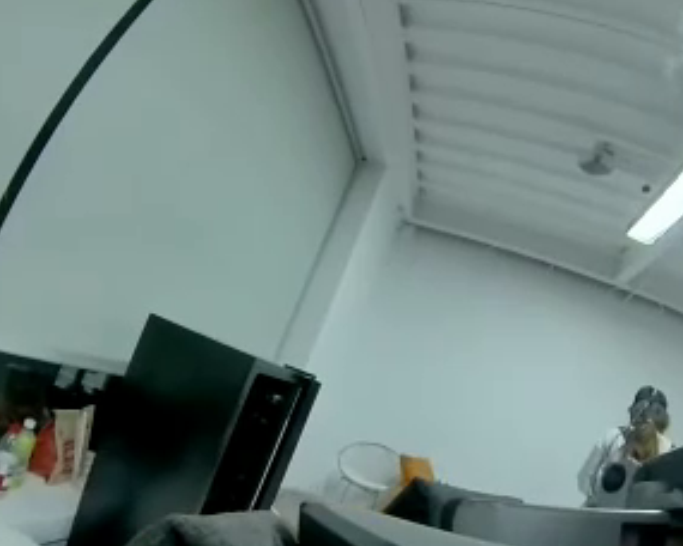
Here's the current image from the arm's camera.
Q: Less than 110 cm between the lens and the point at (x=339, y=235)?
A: no
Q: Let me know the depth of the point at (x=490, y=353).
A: 289 cm
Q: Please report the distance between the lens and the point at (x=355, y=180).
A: 253 cm
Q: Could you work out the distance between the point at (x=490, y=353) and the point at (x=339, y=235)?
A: 161 cm
